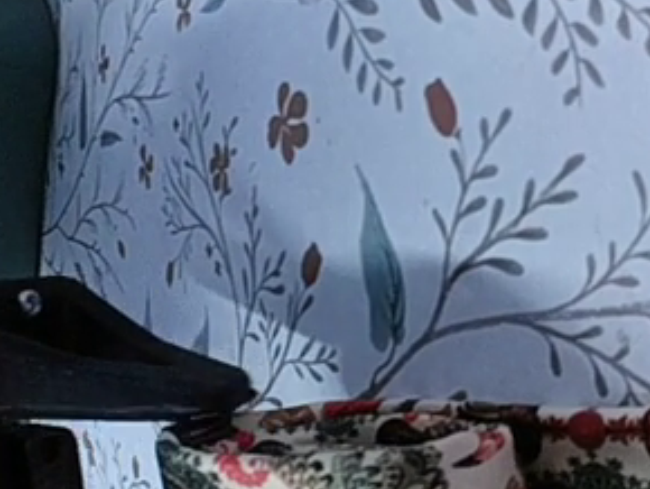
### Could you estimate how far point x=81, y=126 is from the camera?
30.4 cm, roughly.

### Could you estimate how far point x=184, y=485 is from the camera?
10.8 cm, roughly.

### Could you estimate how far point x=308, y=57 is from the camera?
14.7 cm, roughly.

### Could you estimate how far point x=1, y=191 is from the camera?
36.0 cm, roughly.

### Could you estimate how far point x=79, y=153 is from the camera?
30.7 cm, roughly.

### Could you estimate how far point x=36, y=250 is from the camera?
39.8 cm, roughly.

